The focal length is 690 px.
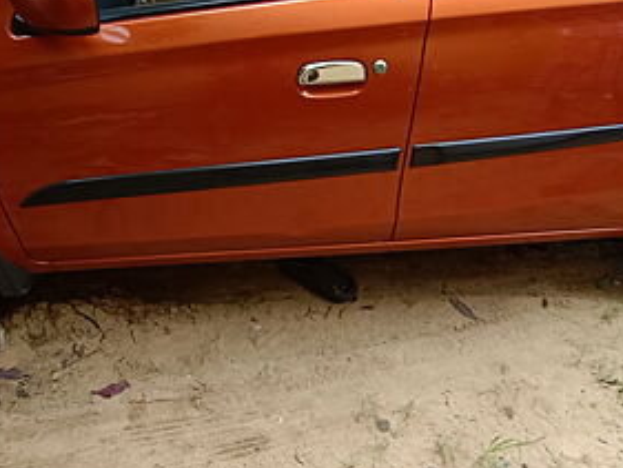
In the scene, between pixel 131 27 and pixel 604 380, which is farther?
pixel 604 380

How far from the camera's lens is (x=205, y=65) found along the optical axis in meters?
1.79

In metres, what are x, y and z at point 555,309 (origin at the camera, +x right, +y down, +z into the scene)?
(0.88, 0.26, 2.55)

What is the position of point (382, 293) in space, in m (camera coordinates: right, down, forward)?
(0.26, 0.21, 2.60)

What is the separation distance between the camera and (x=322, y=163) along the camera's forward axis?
6.54 ft

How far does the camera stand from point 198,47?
176cm

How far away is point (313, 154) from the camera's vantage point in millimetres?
1976

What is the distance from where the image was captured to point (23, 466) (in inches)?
78.4

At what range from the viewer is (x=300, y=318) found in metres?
2.49

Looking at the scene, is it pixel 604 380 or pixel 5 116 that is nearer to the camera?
pixel 5 116

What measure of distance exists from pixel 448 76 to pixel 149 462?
53.7 inches

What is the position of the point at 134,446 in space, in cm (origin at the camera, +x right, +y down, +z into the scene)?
(-51, 60, 205)

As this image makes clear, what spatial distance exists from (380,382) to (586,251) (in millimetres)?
1145

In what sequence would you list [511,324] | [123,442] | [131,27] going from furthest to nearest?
[511,324] → [123,442] → [131,27]

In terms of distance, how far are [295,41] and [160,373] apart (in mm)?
1169

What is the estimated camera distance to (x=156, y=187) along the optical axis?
1991 mm

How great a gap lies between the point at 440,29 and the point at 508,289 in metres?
1.19

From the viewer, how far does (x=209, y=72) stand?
1.80 meters

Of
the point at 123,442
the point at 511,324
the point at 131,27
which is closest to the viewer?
the point at 131,27

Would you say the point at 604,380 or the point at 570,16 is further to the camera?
the point at 604,380

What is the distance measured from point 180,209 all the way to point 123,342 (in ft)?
1.97

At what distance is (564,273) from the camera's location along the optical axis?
2.72 m

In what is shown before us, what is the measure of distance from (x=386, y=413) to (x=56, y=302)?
4.06 ft
